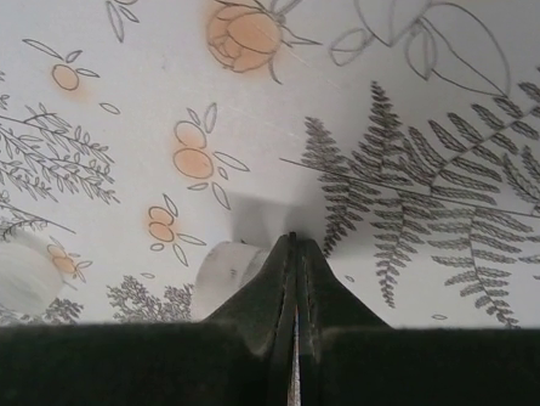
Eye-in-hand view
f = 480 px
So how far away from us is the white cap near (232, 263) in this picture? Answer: About 14.6 cm.
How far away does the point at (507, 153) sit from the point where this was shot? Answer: About 10.7 cm.
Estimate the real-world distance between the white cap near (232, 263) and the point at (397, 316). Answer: About 5.8 cm.
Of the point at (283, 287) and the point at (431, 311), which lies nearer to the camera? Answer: The point at (283, 287).
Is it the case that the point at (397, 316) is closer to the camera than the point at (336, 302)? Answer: No.
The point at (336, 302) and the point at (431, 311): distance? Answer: About 7.1 cm.
